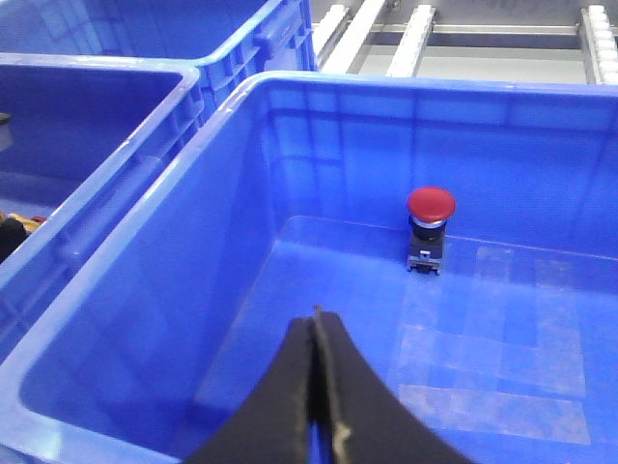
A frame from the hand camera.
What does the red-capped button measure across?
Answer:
3.5 cm
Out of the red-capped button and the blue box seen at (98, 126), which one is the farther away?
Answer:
The blue box
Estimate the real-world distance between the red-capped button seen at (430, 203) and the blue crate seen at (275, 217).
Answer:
15.2 cm
